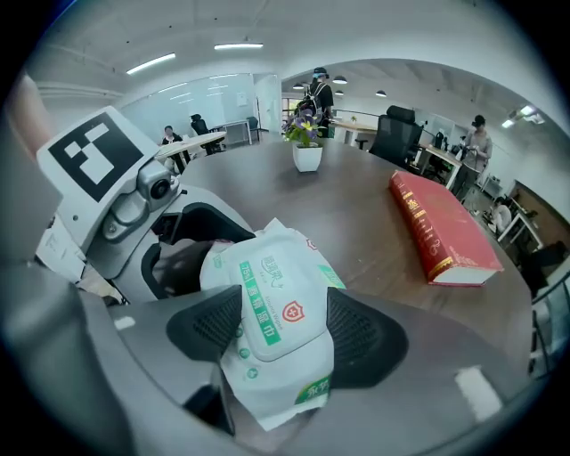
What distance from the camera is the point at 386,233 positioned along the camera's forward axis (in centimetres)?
19.5

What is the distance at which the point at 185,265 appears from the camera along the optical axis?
0.17 m

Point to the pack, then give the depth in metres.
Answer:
[276,303], 0.101 metres

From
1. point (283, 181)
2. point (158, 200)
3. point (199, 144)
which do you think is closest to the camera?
point (158, 200)

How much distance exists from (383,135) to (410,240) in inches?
71.20

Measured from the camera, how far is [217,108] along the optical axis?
3.50 metres

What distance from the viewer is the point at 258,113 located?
423.4 centimetres

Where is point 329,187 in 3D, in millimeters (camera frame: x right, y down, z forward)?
(105, -85, 304)

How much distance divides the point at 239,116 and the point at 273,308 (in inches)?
228.09

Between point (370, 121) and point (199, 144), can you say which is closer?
point (199, 144)

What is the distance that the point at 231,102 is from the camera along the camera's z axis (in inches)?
140.89

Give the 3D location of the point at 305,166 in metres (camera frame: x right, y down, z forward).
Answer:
(0.059, -0.159, 0.355)

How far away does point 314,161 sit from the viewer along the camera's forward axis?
13.64 inches

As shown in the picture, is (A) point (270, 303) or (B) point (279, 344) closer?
(B) point (279, 344)

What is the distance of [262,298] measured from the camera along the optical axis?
0.343ft

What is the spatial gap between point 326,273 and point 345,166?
39.7cm

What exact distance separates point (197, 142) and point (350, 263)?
165.9cm

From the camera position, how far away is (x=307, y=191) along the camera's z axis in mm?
292
